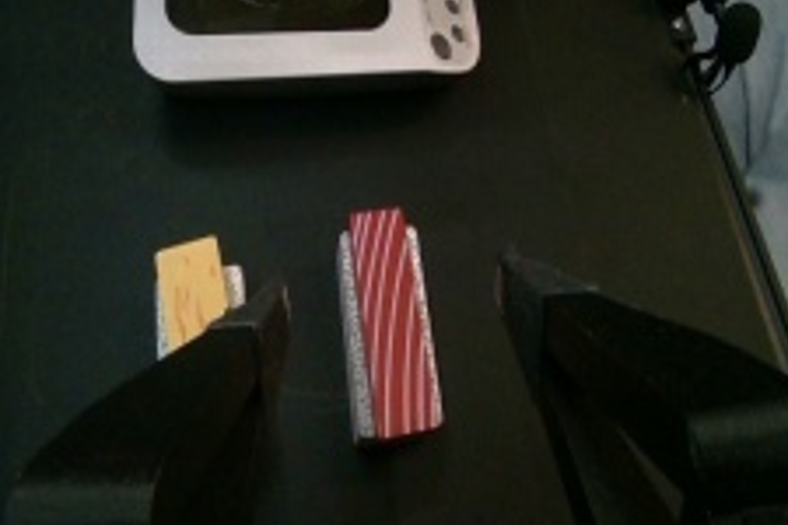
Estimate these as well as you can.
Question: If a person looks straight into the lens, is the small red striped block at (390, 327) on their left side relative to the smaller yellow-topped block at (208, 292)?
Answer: yes

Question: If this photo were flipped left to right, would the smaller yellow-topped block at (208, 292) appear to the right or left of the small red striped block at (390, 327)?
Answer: right

